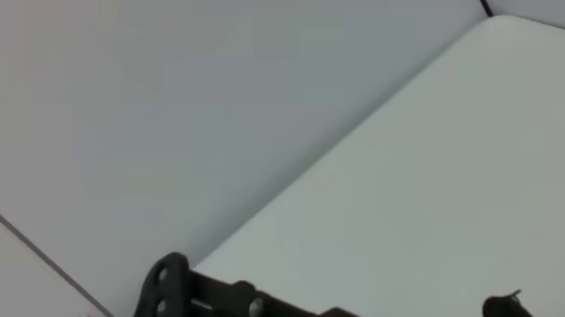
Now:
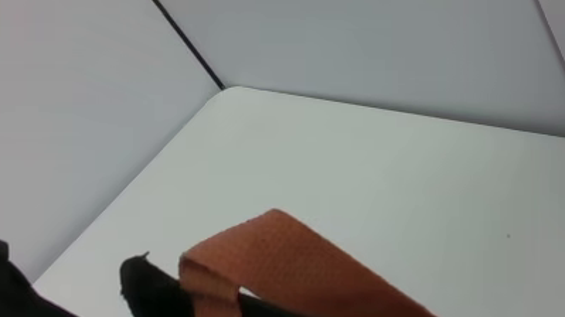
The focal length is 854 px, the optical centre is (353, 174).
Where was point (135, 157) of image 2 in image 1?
[387, 86]
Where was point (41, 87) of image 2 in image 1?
[308, 2]
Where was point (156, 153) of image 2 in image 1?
[408, 84]
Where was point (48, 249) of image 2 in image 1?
[290, 171]
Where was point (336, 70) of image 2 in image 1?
out of view
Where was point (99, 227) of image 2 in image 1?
[345, 157]
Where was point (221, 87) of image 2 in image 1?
[489, 12]
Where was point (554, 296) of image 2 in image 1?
out of view
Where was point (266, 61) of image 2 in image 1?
[555, 0]
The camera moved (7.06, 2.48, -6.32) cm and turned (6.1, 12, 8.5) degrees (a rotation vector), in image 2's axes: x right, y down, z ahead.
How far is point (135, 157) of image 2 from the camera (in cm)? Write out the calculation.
Same point in image 1: (387, 86)
Lens distortion: small
Corrected for the turn = (387, 86) rotated by (-6.1, -12, -8.5) degrees = (201, 186)
Shift in x = 201 - 135 = 66 px
Pixels from centre = 201 - 353 = -152 px
Depth = (focal length * move right - pixels from centre * move ahead) / shift = (854 * 7.06 - (-152) * (-6.32)) / 66 = (6029.24 - 960.64) / 66 = 5068.6 / 66 = 76.8 cm
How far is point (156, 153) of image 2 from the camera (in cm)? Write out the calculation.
Same point in image 1: (408, 84)
Lens distortion: small
Corrected for the turn = (408, 84) rotated by (-6.1, -12, -8.5) degrees = (222, 181)
Shift in x = 222 - 156 = 66 px
Pixels from centre = 222 - 353 = -131 px
Depth = (focal length * move right - pixels from centre * move ahead) / shift = (854 * 7.06 - (-131) * (-6.32)) / 66 = (6029.24 - 827.92) / 66 = 5201.32 / 66 = 78.8 cm
